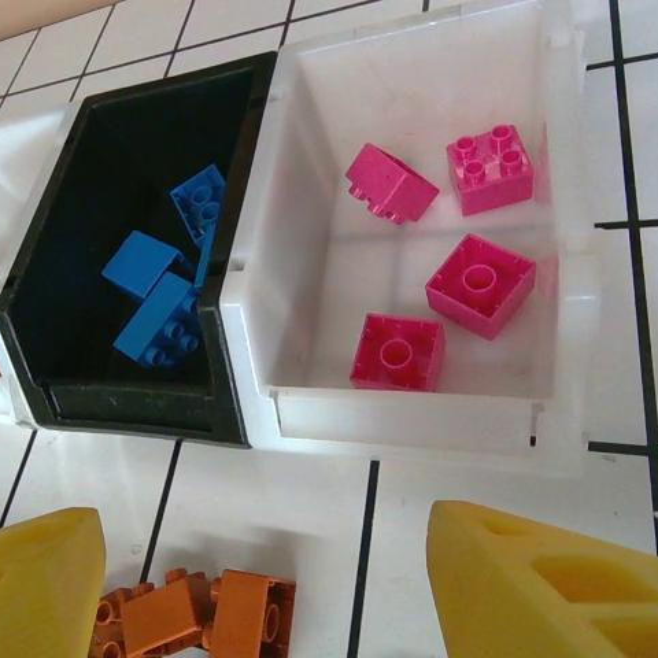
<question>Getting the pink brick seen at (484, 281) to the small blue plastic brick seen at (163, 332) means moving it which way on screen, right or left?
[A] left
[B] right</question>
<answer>A</answer>
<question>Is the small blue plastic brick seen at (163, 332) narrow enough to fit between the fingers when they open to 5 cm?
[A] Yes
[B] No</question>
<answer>A</answer>
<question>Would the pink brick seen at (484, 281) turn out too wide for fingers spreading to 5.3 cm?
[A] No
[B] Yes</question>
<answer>A</answer>
